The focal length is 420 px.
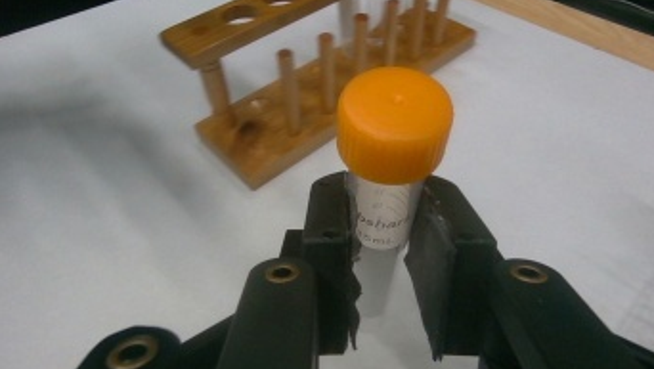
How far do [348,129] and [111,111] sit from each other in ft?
1.048

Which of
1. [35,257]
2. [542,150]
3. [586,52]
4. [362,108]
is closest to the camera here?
[362,108]

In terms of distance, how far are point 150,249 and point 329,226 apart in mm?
199

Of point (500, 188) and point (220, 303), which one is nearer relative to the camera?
point (220, 303)

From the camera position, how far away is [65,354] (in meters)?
0.204

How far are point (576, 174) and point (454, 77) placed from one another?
0.406 ft

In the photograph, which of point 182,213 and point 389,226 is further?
point 182,213

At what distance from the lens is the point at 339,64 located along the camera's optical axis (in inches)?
12.79

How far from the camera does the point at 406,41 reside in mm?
338

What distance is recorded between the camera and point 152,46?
0.387 meters

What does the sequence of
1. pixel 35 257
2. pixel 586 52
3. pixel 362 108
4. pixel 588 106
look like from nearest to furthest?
1. pixel 362 108
2. pixel 35 257
3. pixel 588 106
4. pixel 586 52

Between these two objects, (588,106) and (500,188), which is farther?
(588,106)

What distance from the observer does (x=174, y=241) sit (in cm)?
24.5

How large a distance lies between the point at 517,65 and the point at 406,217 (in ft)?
1.045

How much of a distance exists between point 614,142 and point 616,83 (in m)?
0.073

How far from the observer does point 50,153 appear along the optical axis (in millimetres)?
299

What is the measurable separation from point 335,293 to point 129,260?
0.656 feet

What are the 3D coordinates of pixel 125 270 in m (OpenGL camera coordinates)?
(-0.112, -0.048, -0.234)

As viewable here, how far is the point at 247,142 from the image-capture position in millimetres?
276

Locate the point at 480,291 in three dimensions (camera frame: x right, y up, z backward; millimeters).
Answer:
(28, -19, -74)

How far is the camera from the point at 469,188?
0.261 meters

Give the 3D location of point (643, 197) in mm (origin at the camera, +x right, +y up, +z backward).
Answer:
(195, -8, -248)

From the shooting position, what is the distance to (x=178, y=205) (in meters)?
0.263
